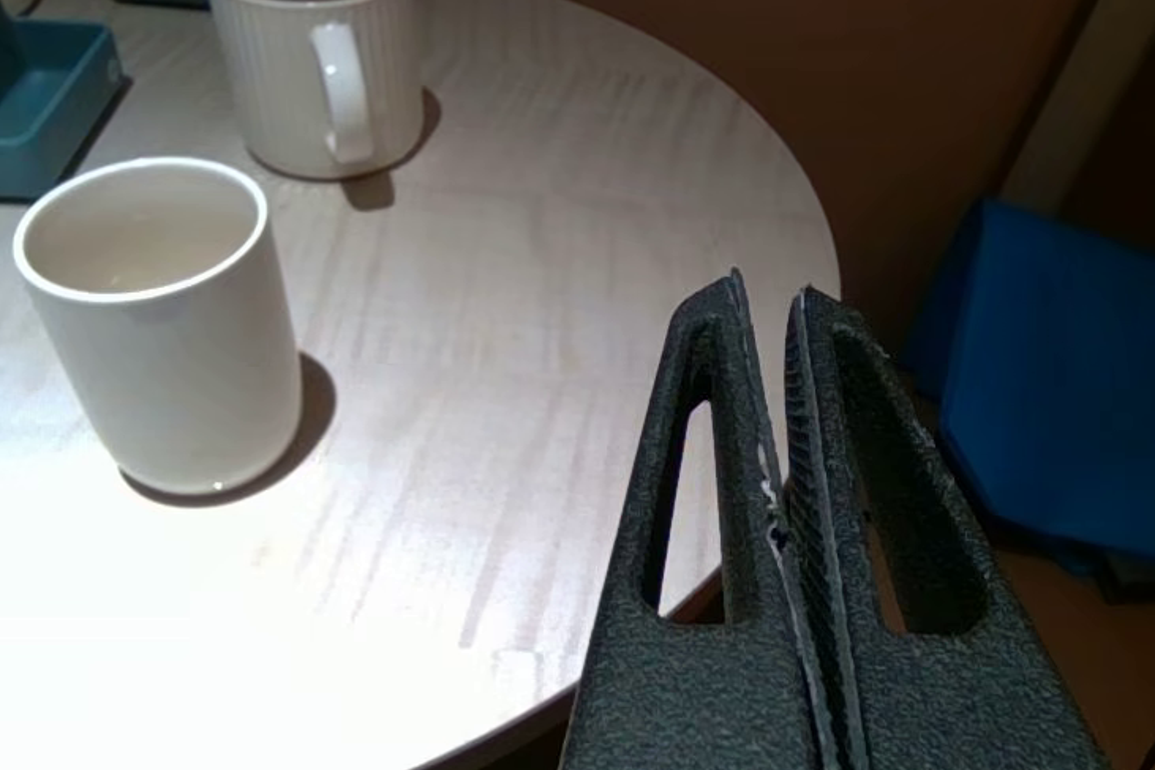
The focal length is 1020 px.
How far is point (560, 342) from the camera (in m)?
0.447
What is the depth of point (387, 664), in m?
0.327
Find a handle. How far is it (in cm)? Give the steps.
Position in the image: (348, 139)
Endpoints: (333, 22), (354, 164)
Apparent size = √((354 − 333)² + (164 − 22)²) = 144 px
Actual size ≈ 6.5 cm
Distance = focal length × actual size / apparent size = 1020 × 6.5 / 144 = 46.0 cm
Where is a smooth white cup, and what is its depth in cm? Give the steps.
Position in the image: (144, 242)
Endpoints: (111, 166), (251, 479)
Apparent size = √((251 − 111)² + (479 − 166)²) = 343 px
Actual size ≈ 11.7 cm
Distance = focal length × actual size / apparent size = 1020 × 11.7 / 343 = 34.8 cm
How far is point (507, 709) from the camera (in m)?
0.319
